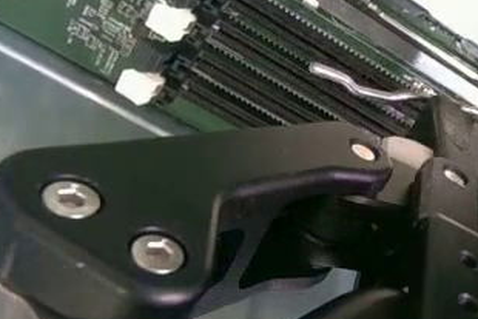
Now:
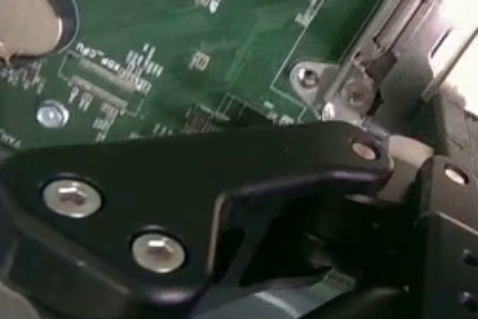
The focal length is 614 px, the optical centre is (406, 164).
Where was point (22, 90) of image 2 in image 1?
out of view
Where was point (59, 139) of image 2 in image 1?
[29, 3]
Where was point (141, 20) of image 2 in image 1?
out of view
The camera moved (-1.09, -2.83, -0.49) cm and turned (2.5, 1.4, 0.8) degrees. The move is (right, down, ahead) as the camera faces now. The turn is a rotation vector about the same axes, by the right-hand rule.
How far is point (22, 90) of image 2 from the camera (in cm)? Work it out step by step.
In image 1: out of view, so can't triangulate
Depth by eye ≈ 16.2 cm
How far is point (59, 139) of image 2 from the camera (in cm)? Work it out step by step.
In image 1: (29, 3)
Lens distortion: too large to triangulate
Depth by eye ≈ 17.0 cm
